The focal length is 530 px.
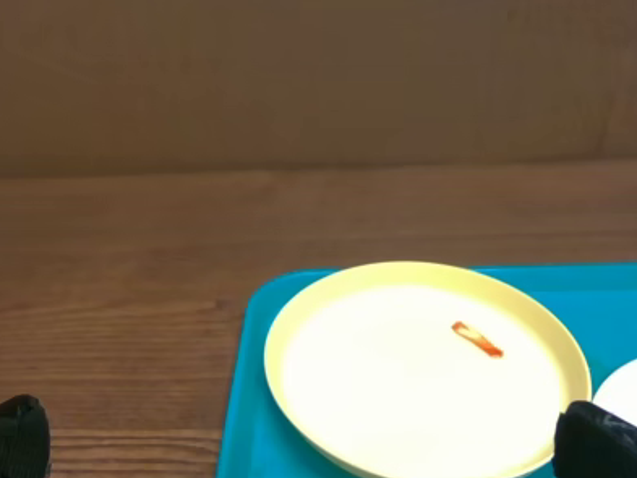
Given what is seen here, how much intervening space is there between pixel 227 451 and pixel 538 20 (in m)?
0.51

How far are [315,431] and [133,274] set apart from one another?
0.22 meters

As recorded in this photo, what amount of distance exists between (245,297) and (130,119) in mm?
304

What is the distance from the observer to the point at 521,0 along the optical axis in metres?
0.53

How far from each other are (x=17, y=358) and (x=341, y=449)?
23.0cm

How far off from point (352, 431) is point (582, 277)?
0.23 metres

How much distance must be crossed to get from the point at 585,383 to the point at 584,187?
0.31 metres

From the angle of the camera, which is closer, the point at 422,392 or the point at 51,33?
the point at 422,392

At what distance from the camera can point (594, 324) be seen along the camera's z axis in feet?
1.19

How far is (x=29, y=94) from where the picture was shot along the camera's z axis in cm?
57.5

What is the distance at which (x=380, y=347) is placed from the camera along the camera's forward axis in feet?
1.15

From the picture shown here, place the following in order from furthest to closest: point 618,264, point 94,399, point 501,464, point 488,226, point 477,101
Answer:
point 477,101 > point 488,226 > point 618,264 > point 94,399 > point 501,464

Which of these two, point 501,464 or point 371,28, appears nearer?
point 501,464

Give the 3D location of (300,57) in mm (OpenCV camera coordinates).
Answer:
(-19, -191, 554)

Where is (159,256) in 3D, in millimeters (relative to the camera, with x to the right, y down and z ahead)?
(-140, 16, 459)

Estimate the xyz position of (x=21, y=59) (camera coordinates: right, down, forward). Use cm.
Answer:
(-32.1, -19.4, 55.5)

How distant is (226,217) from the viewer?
0.51 m

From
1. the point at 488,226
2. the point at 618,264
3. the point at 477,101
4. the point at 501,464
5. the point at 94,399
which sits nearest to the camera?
the point at 501,464

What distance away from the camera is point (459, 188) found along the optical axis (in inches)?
21.87

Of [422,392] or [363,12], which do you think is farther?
[363,12]

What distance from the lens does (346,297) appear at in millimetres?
383

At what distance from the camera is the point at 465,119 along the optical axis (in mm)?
594

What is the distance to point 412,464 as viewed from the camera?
27.2 cm
